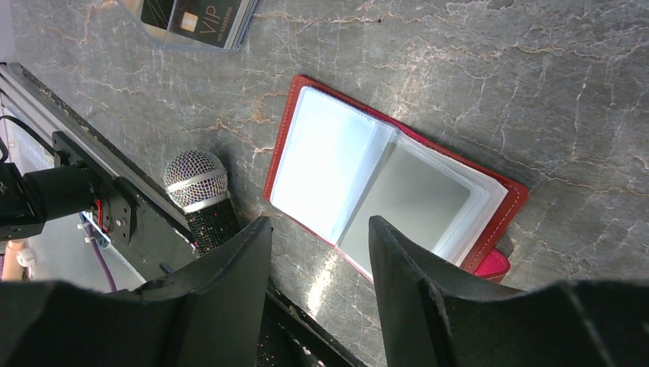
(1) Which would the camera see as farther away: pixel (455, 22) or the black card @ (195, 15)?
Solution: the black card @ (195, 15)
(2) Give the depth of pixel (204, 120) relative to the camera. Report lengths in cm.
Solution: 29.4 centimeters
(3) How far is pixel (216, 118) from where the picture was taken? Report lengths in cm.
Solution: 28.4 centimeters
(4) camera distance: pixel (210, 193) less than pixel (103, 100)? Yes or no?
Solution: yes
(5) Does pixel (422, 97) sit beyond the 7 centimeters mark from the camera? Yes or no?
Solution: yes
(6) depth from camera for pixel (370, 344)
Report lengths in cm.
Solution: 25.3 centimeters
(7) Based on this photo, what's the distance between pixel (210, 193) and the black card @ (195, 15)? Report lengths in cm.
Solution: 13.2 centimeters
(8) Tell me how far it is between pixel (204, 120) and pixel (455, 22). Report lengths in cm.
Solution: 21.6 centimeters
